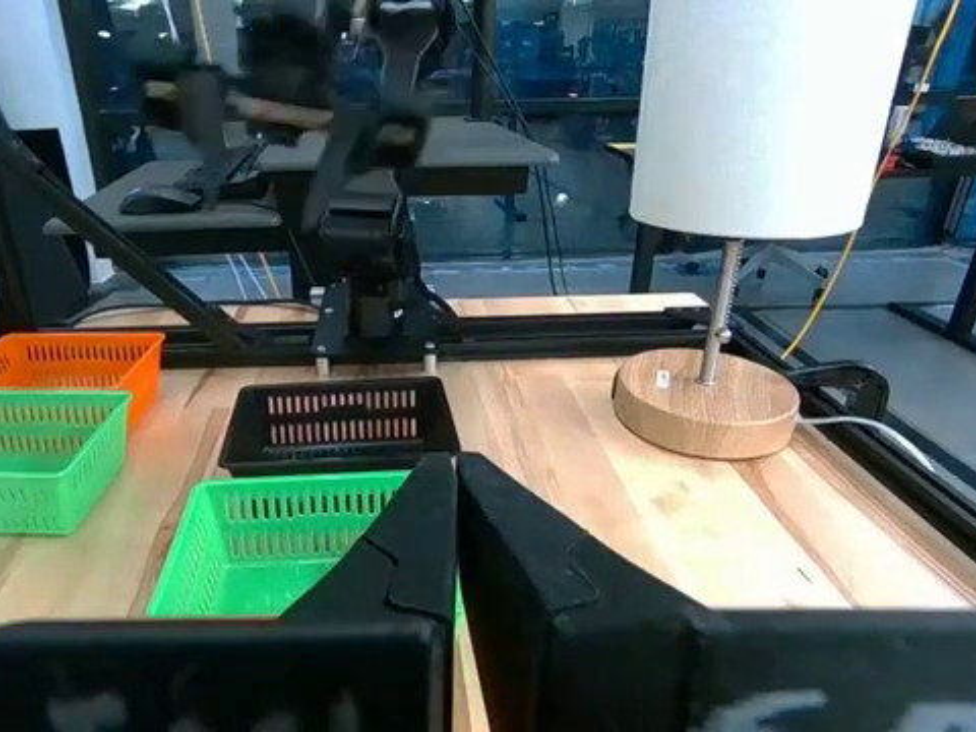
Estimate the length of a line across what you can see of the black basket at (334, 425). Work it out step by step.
Actual span ≈ 15.8 cm
Edges: (229, 432), (452, 421)
Apparent span = √((452 − 229)² + (432 − 421)²) = 223 px
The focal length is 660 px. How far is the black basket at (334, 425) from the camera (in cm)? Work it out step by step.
Distance = focal length × actual span ÷ apparent span = 660 × 15.8 ÷ 223 = 46.8 cm
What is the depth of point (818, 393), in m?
0.55
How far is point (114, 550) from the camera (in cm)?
41.9
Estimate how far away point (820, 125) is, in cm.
39.9
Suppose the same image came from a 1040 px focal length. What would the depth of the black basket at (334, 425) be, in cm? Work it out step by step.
Distance = focal length × actual span ÷ apparent span = 1040 × 15.8 ÷ 223 = 73.7 cm
